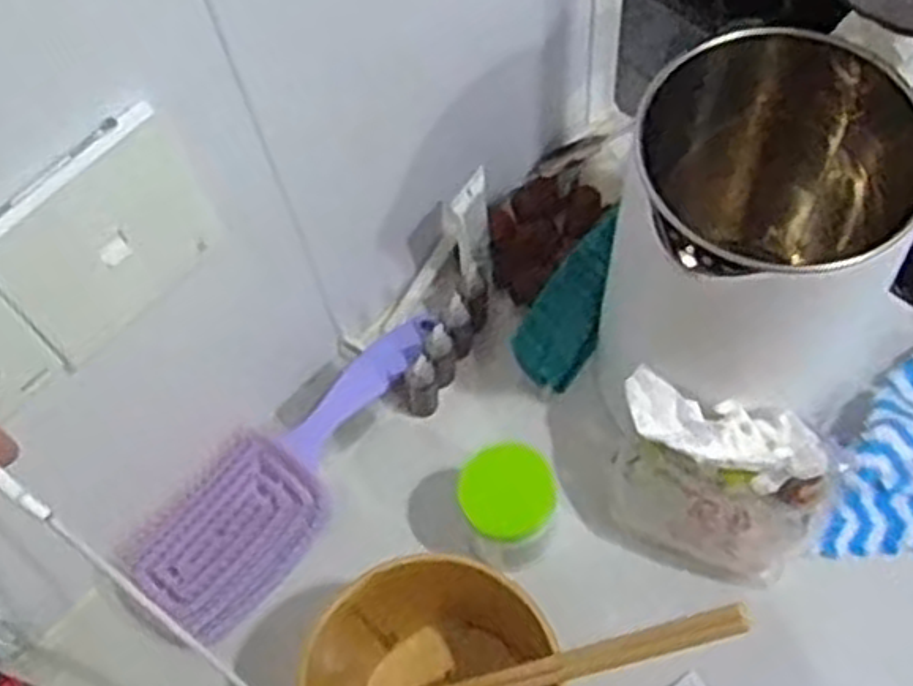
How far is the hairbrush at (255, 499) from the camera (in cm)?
58.3
